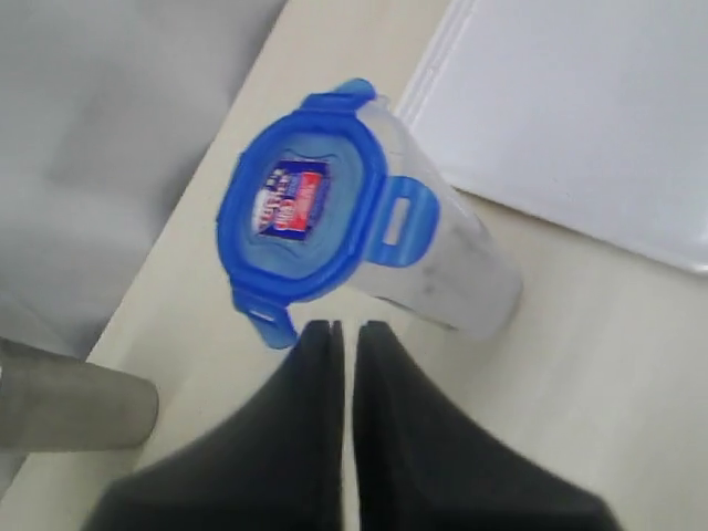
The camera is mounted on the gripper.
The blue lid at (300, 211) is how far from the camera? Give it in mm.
roughly 222 millimetres

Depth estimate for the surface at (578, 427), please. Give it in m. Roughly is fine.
roughly 0.30 metres

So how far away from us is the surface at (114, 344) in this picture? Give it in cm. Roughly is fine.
roughly 57 centimetres

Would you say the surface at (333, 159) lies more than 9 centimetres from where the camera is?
yep

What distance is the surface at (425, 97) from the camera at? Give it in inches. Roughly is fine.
roughly 17 inches

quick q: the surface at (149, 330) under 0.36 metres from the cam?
nope

